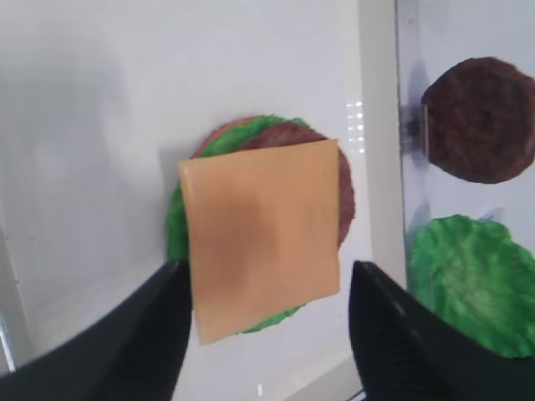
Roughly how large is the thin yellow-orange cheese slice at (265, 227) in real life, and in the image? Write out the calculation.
Physical size ≈ 8.3 cm
Endpoints: (257, 150), (274, 313)
Apparent size = sqrt((274 - 257)^2 + (313 - 150)^2) = 164 px
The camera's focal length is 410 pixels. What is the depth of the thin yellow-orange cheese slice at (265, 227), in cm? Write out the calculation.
Distance = focal length * physical size / apparent size = 410 * 8.3 / 164 = 20.8 cm
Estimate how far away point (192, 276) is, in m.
0.179
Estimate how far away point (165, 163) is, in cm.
21.4
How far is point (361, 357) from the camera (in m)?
0.108
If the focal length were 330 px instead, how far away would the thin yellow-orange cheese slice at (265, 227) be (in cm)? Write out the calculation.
Distance = focal length * physical size / apparent size = 330 * 8.3 / 164 = 16.7 cm
